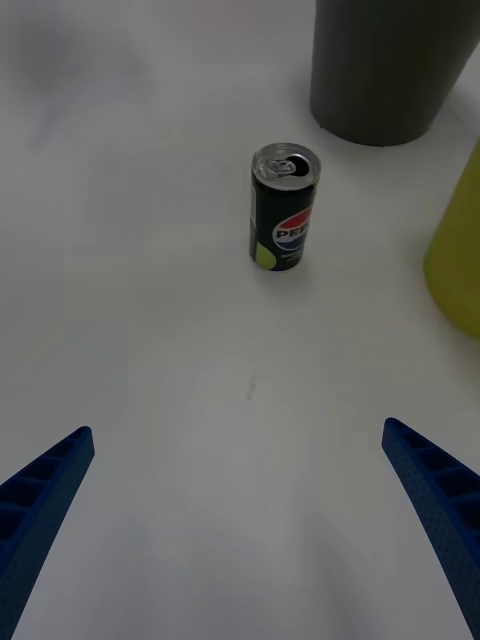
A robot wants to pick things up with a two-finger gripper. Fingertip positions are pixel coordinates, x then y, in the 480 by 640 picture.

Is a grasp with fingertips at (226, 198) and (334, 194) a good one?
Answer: Yes

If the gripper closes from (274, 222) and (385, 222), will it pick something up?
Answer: No

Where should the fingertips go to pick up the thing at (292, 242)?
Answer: [[236, 189], [326, 203]]

